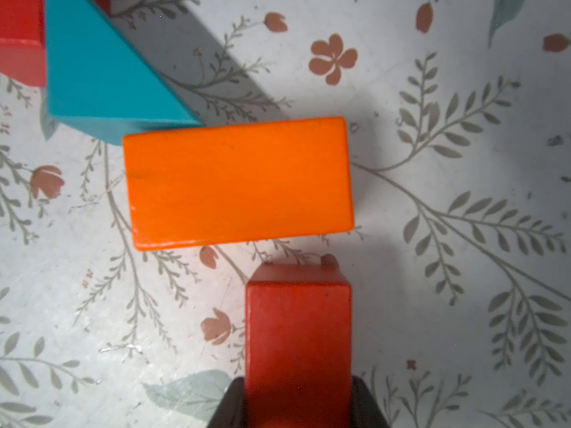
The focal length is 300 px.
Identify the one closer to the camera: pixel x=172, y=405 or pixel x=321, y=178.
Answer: Pixel x=321, y=178.
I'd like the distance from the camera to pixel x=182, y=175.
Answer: 8.1 centimeters.
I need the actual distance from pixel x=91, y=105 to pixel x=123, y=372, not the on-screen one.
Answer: 8.6 centimeters.
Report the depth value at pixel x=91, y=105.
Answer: 8.2 centimeters.
